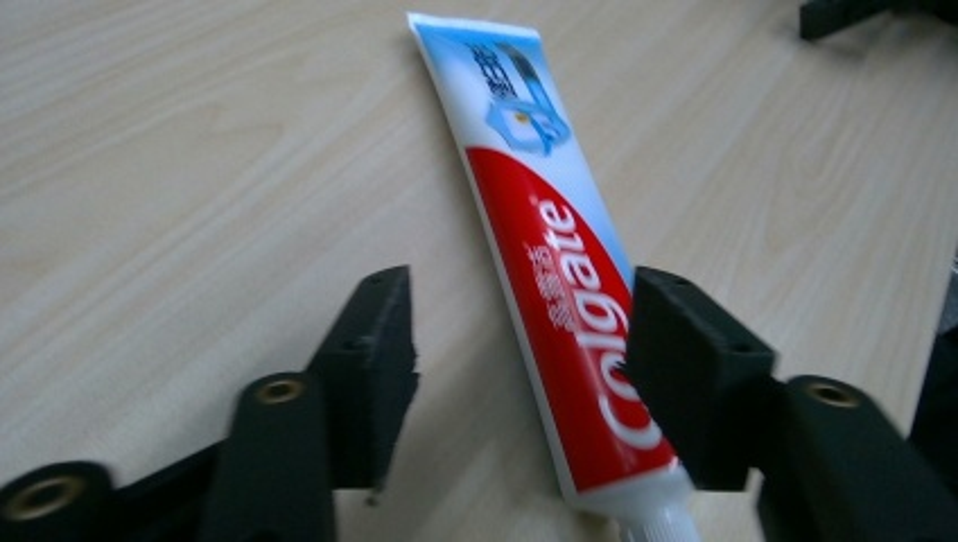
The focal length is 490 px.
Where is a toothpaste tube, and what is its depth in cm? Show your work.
Pixel: (552, 306)
Opposite edges: (504, 295), (624, 253)
Size in the image = sqrt((624 - 504)**2 + (295 - 253)**2) = 127 px
Physical size ~ 3.9 cm
Distance from the camera = focal length * physical size / size in the image = 490 * 3.9 / 127 = 15.0 cm
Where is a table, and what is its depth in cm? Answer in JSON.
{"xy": [168, 136], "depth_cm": 16.3}
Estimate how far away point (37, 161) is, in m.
0.15
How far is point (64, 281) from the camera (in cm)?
13.7
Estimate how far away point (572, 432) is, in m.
0.13
